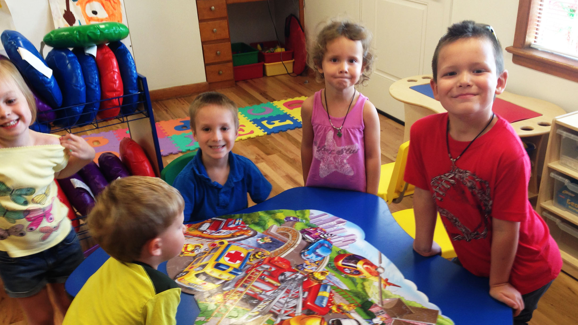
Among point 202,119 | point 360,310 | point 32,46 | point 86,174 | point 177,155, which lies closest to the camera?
point 360,310

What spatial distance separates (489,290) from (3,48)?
3.37 meters

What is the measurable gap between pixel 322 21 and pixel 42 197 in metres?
1.10

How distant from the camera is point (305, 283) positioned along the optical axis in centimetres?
100

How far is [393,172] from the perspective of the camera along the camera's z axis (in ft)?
5.16

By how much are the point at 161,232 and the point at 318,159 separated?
790 mm

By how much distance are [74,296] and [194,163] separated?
51cm

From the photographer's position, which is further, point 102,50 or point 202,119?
point 102,50

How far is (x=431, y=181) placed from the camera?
1070 mm

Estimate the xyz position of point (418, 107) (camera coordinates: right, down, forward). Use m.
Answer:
(0.64, -0.27, 2.22)

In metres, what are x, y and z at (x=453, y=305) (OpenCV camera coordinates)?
(0.34, 0.30, 0.93)

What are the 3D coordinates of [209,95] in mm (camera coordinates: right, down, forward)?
(-249, -210, 1398)

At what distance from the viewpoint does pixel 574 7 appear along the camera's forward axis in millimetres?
2018

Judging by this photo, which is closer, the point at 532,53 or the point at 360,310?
the point at 360,310

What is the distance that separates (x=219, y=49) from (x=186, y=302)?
3262 mm

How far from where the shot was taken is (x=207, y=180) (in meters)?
1.37

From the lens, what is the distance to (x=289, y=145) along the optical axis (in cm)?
305

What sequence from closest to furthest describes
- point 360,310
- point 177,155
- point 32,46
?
point 360,310 → point 32,46 → point 177,155

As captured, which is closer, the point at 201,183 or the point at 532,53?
the point at 201,183

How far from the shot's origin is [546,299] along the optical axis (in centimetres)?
172

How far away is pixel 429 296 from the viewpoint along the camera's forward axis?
0.95 metres

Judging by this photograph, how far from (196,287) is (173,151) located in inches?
82.9

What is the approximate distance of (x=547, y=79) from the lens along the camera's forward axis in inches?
83.5
